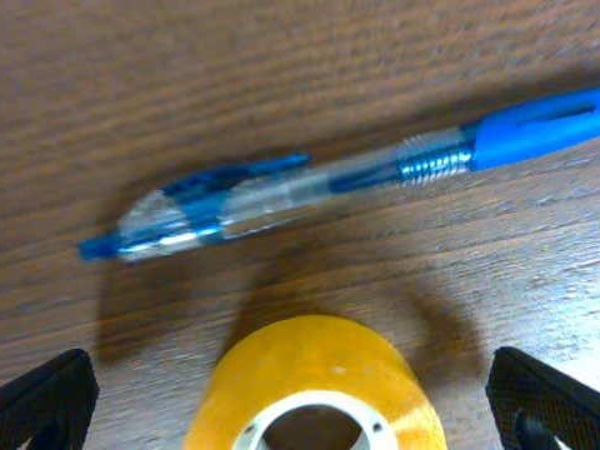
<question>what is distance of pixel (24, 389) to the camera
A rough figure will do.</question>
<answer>7 cm</answer>
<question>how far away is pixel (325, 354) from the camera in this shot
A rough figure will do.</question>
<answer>8 cm</answer>
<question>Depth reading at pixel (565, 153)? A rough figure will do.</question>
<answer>10 cm</answer>
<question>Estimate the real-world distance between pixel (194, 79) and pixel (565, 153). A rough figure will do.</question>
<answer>9 cm</answer>
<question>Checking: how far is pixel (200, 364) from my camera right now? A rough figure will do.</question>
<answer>10 cm</answer>
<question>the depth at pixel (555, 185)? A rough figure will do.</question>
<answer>10 cm</answer>
